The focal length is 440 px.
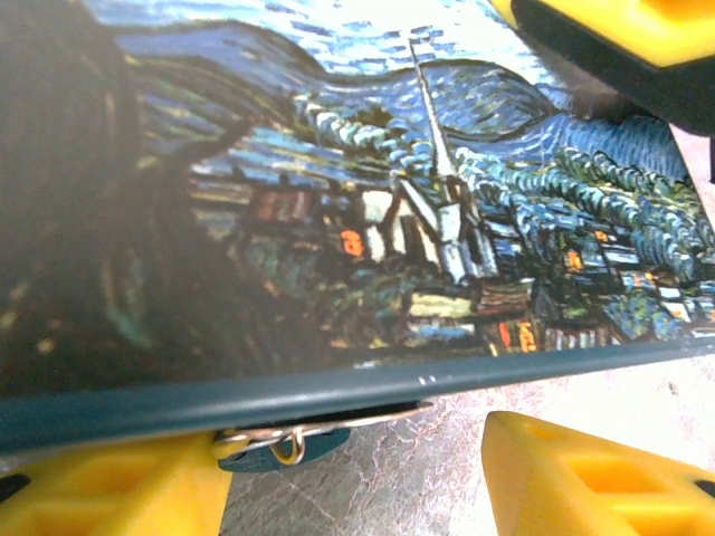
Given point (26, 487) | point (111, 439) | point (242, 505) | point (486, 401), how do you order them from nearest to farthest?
point (111, 439)
point (26, 487)
point (242, 505)
point (486, 401)

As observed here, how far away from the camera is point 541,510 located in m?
0.067

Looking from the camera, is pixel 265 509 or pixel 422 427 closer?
pixel 265 509

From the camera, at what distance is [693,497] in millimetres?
59

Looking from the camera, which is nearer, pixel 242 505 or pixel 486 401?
pixel 242 505

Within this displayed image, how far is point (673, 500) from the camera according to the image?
5.9 cm

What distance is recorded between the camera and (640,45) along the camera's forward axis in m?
0.064

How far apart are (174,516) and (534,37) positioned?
96 mm

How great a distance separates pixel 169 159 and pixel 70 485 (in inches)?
1.98

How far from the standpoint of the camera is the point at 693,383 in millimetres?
210

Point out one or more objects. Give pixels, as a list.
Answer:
- small metal ring [285,438]

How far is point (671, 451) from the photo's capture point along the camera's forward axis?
0.599 feet

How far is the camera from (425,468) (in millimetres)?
123

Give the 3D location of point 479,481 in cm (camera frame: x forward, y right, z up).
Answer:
(13.0, 3.8, -6.3)

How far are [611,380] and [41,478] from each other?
0.192 meters

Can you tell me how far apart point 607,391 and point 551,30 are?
153mm

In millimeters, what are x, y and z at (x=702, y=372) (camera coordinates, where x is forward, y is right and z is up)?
(218, 175, -52)

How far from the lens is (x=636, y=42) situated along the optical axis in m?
0.064
